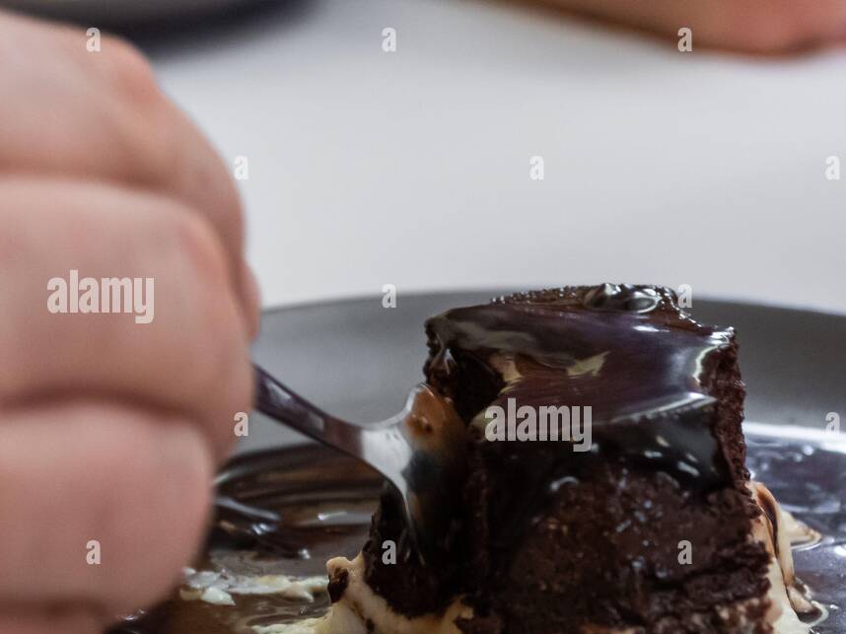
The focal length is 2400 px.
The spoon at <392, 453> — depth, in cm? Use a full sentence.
From where the picture was taken, the spoon at <392, 453> is about 37.3 cm away.
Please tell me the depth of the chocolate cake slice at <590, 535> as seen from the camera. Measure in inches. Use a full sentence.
The z-distance from the camera to the chocolate cake slice at <590, 535> is 13.7 in.
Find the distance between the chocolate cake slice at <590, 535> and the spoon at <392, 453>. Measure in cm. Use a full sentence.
The distance separating the chocolate cake slice at <590, 535> and the spoon at <392, 453> is roughly 4.0 cm.
